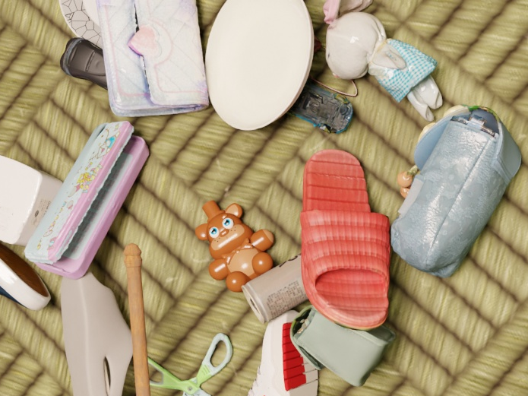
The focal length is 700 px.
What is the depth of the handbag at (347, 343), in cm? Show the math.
Edge pixels: (293, 321), (379, 362)
Actual size parallel to the image plane ≈ 11.2 cm
Size in pixels = √((379 − 293)² + (362 − 321)²) = 95 px
Distance = focal length × actual size ÷ size in pixels = 700 × 11.2 ÷ 95 = 82.5 cm
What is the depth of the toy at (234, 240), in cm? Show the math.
Edge pixels: (235, 203), (235, 292)
Actual size parallel to the image plane ≈ 11.2 cm
Size in pixels = 292 − 203 = 89 px
Distance = focal length × actual size ÷ size in pixels = 700 × 11.2 ÷ 89 = 88.1 cm
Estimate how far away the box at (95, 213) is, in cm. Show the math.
Edge pixels: (135, 134), (60, 275)
Actual size parallel to the image plane ≈ 20.5 cm
Size in pixels = √((135 − 60)² + (275 − 134)²) = 160 px
Distance = focal length × actual size ÷ size in pixels = 700 × 20.5 ÷ 160 = 89.7 cm
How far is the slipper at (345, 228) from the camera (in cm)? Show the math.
Edge pixels: (343, 151), (348, 328)
Actual size parallel to the image plane ≈ 20.1 cm
Size in pixels = √((348 − 343)² + (328 − 151)²) = 177 px
Distance = focal length × actual size ÷ size in pixels = 700 × 20.1 ÷ 177 = 79.5 cm
